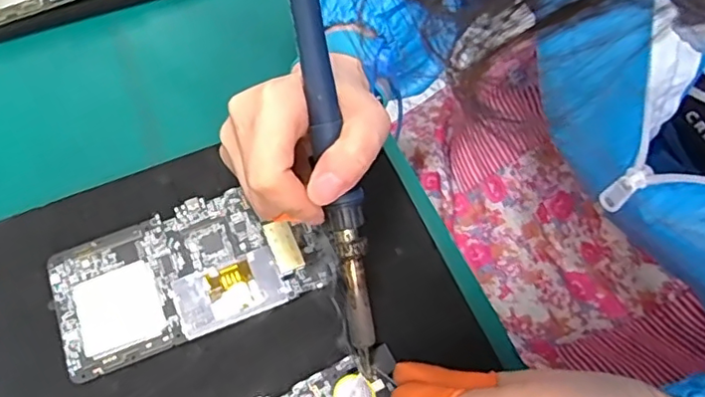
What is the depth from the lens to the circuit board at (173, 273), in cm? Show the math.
Opposite edges: (59, 334), (319, 230)
True size across the view: about 15.2 cm
Size in pixels = sqrt((319 - 59)^2 + (334 - 230)^2) = 280 px
Focal length: about 580 px
Depth = focal length * true size / size in pixels = 580 * 15.2 / 280 = 31.5 cm
